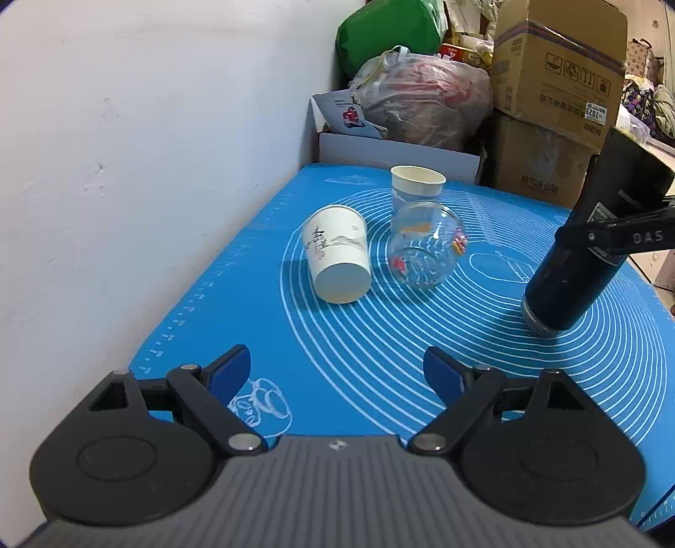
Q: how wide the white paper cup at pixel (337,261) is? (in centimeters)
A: 5.8 centimeters
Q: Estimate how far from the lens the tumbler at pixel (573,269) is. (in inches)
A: 8.6 inches
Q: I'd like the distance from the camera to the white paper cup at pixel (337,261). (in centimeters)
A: 26.8 centimeters
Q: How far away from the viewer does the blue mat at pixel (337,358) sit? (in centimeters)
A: 24.3 centimeters
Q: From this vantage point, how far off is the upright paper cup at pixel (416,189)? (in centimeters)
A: 35.9 centimeters
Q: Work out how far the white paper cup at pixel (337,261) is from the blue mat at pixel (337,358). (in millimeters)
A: 81 millimeters
